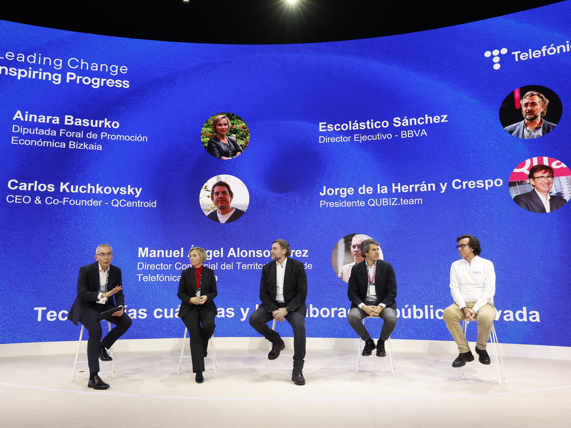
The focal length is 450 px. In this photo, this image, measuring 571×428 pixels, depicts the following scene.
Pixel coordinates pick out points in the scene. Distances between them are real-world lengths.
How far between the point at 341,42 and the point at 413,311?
346 cm

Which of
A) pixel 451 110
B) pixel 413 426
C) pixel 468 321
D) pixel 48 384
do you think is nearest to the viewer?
pixel 413 426

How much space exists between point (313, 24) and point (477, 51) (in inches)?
82.4

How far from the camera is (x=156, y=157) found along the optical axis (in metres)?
5.58

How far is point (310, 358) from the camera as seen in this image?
4795 millimetres

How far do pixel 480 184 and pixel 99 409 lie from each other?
435 cm

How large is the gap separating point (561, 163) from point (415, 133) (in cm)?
155

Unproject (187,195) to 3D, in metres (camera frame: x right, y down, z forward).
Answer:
(-1.22, -0.24, 5.63)

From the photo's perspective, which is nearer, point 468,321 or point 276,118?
point 468,321

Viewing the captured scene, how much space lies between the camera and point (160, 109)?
567cm

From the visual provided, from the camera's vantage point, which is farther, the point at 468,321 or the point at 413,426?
the point at 468,321

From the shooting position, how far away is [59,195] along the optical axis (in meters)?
5.16

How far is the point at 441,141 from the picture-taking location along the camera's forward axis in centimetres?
532

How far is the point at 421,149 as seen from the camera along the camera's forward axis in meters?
5.39

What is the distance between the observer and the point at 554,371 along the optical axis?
4.04 meters

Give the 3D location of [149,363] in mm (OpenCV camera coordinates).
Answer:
(-1354, 1495, 4504)

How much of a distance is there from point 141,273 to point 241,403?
108 inches

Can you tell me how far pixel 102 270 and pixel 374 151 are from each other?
338cm

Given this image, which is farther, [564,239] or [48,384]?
[564,239]

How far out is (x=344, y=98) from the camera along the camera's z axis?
573 centimetres

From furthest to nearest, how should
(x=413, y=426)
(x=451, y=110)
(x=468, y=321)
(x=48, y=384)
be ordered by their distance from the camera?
(x=451, y=110)
(x=468, y=321)
(x=48, y=384)
(x=413, y=426)

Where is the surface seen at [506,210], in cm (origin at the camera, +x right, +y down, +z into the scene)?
(241, -4, 498)

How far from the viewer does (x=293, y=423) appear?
2643mm
